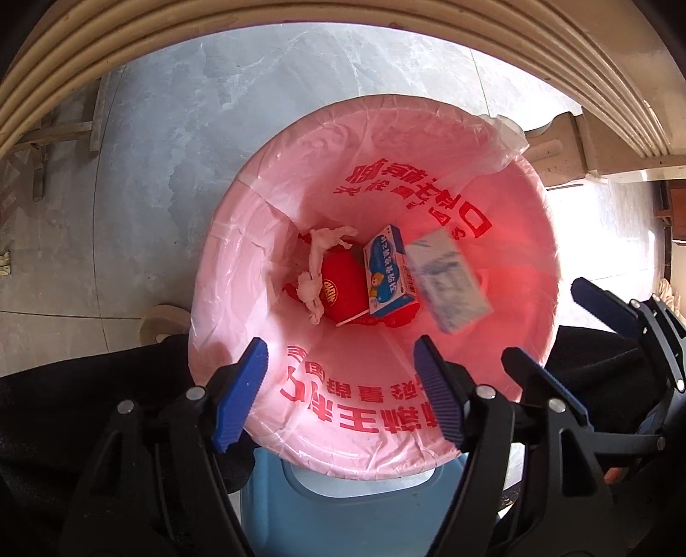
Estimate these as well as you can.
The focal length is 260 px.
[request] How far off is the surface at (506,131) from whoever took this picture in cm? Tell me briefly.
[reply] Looks like 12.9 centimetres.
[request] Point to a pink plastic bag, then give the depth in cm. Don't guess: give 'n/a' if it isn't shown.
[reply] (429,429), 18.7 centimetres
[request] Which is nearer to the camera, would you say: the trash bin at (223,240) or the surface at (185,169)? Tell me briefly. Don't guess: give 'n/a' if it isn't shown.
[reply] The trash bin at (223,240), by the look of it.
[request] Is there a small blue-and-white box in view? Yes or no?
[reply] Yes
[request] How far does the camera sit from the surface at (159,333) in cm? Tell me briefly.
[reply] 32.2 centimetres from the camera.
